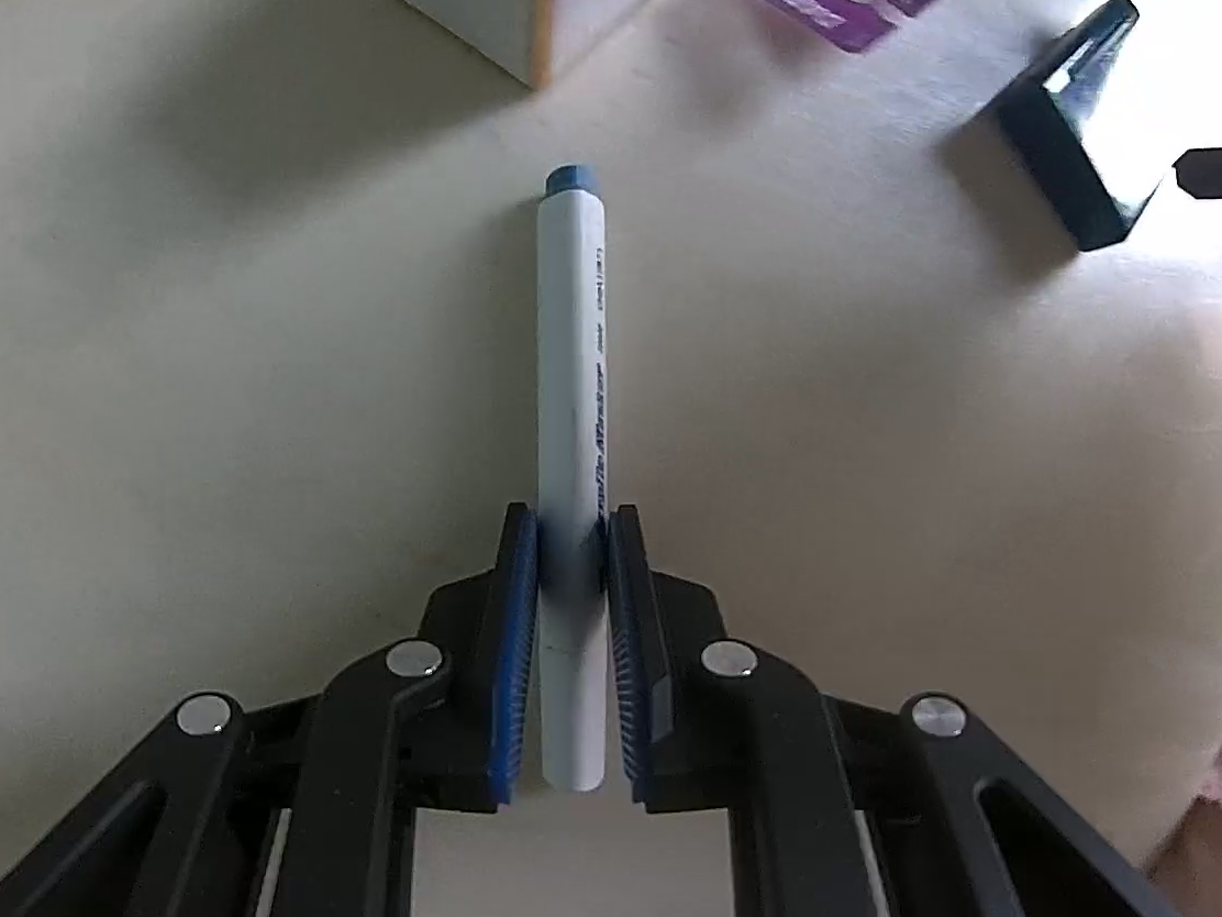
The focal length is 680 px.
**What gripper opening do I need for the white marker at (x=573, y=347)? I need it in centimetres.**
1.2 centimeters

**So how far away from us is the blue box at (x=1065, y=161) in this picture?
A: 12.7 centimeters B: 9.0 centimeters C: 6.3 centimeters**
A

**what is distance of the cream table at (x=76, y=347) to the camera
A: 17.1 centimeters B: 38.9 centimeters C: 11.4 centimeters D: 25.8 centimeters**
C

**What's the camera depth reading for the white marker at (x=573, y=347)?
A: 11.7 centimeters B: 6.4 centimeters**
A

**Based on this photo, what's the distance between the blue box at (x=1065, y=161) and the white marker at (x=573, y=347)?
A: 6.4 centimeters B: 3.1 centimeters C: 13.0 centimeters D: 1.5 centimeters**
C

